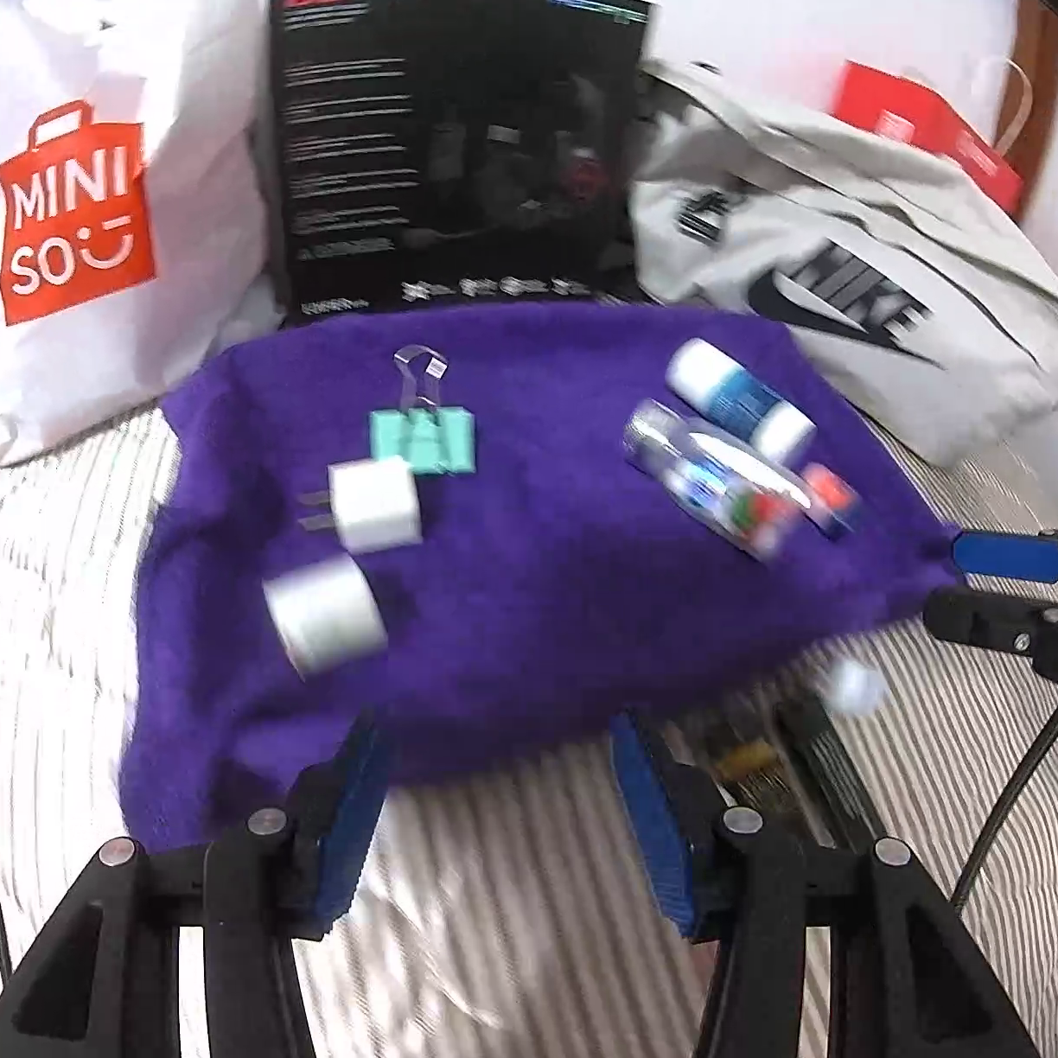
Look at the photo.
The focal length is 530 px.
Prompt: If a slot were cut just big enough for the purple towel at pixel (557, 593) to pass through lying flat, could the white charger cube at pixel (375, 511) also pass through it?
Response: yes

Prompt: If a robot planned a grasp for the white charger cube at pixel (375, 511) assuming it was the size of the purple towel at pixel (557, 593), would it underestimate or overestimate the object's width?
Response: overestimate

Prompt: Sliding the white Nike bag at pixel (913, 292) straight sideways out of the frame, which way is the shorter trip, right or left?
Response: right

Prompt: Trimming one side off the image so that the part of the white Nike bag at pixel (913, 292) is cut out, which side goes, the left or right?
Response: right

